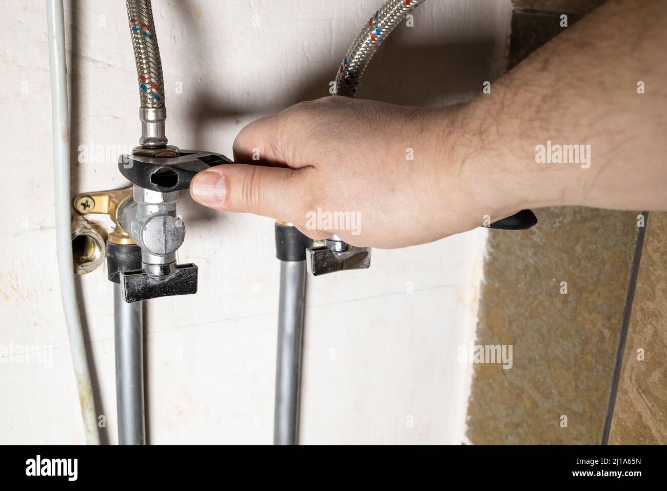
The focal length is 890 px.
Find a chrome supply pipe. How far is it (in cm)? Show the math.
Pixel: (289, 332)
Endpoints: (286, 444), (291, 226)
Size in the image = √((291 − 286)² + (444 − 226)²) = 218 px
Real size ≈ 12.8 cm
Depth = focal length × real size ÷ size in the image = 890 × 12.8 ÷ 218 = 52.3 cm
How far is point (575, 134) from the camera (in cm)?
37.9
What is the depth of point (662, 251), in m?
0.479
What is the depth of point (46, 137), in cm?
45.1
